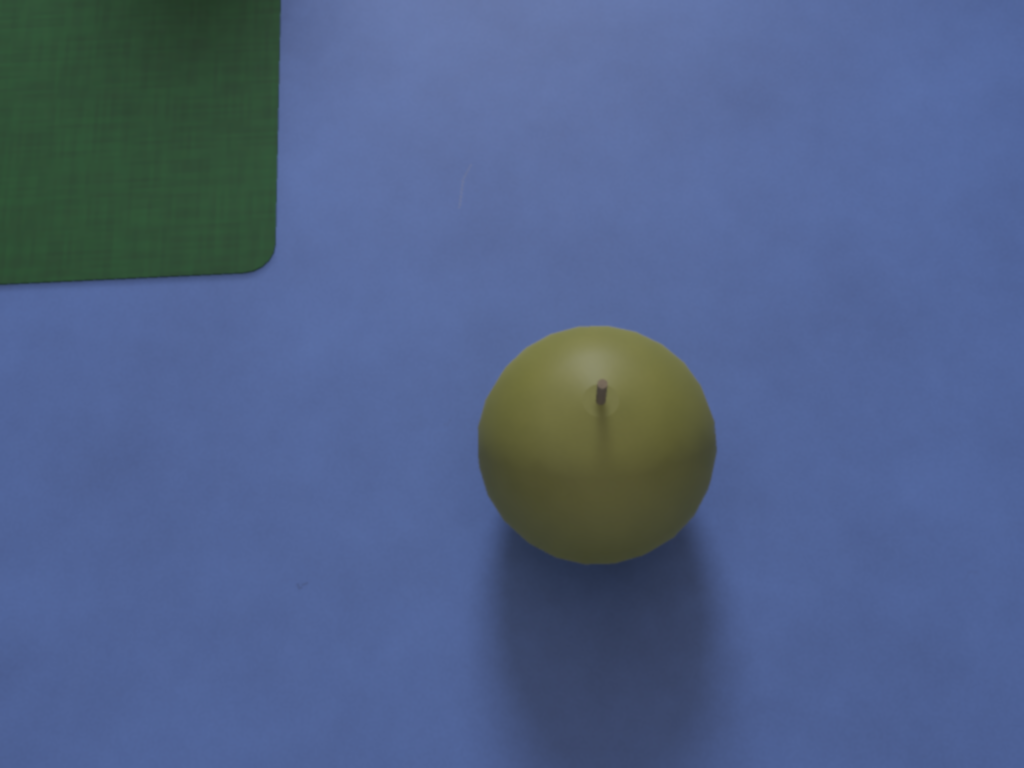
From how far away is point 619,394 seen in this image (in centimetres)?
37.4

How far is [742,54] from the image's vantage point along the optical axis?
0.487 metres

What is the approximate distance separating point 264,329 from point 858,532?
0.182m

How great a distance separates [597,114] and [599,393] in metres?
0.141

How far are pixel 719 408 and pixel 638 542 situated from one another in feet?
0.225

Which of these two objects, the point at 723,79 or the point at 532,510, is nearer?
the point at 532,510

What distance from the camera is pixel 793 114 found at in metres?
0.477

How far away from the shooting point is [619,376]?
1.238ft

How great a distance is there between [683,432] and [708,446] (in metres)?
0.012

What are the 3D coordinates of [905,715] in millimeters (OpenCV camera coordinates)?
(104, 88, 399)

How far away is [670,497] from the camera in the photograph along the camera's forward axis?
0.377m

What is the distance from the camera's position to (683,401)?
38.0 centimetres

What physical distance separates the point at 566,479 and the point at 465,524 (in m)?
0.059

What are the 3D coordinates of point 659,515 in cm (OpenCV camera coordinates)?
(3.7, 3.3, 37.8)

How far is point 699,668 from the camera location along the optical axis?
40.5 centimetres

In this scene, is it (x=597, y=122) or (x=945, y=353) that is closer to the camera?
(x=945, y=353)

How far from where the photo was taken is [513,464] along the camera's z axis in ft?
1.241

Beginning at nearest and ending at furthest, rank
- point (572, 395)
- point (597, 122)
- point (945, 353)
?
point (572, 395), point (945, 353), point (597, 122)

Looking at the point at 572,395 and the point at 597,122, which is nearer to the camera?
the point at 572,395

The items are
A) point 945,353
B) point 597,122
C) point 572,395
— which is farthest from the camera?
point 597,122

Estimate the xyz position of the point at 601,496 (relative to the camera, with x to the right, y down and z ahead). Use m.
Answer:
(0.022, 0.028, 0.372)

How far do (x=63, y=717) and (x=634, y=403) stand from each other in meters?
0.174

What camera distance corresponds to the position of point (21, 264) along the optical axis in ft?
1.501
